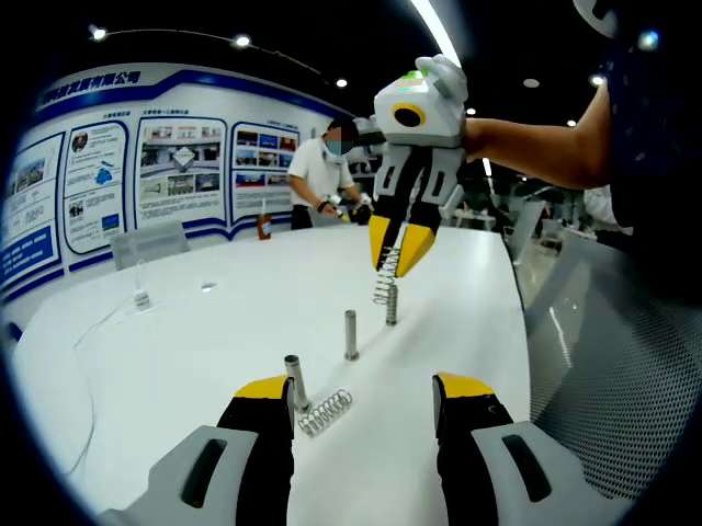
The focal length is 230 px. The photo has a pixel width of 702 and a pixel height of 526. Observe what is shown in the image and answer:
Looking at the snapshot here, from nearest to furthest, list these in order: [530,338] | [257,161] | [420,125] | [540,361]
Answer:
[420,125]
[540,361]
[530,338]
[257,161]

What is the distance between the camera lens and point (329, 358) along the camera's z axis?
24.8 cm

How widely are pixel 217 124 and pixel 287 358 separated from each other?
246.8 cm

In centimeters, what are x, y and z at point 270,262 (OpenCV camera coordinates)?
(-25.5, -1.9, 64.1)

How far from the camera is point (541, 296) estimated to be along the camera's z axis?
0.988ft

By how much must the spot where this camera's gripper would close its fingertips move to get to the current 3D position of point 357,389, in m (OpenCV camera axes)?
(-0.005, 0.058, 0.087)

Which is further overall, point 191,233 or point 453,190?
point 191,233

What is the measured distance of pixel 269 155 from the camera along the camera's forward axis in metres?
2.270

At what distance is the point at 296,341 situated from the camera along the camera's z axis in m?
0.279

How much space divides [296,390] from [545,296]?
0.384 m

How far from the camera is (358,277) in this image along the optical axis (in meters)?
0.520

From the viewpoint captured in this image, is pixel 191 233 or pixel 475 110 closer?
pixel 191 233

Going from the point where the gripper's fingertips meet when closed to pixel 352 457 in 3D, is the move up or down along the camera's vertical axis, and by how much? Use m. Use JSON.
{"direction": "down", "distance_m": 0.080}

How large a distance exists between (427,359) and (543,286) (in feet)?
0.849

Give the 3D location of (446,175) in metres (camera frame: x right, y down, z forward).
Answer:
(0.077, -0.081, 0.180)

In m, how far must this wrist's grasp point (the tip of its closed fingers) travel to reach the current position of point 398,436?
0.086

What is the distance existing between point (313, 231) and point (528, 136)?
116.9cm

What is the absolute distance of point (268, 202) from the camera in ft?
7.968

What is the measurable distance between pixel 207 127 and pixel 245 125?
44.1cm

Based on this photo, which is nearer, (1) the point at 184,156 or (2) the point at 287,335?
(2) the point at 287,335

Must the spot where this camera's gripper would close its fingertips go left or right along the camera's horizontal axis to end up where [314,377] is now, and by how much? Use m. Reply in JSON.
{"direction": "left", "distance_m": 0.049}

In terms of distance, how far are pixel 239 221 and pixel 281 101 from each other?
1.540 metres

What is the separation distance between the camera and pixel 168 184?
1.424 meters

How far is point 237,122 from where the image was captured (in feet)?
5.923

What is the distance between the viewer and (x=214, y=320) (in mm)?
312

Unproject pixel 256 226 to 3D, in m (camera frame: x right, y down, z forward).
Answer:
(-1.130, -0.472, 2.367)

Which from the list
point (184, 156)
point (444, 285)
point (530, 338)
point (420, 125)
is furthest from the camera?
point (184, 156)
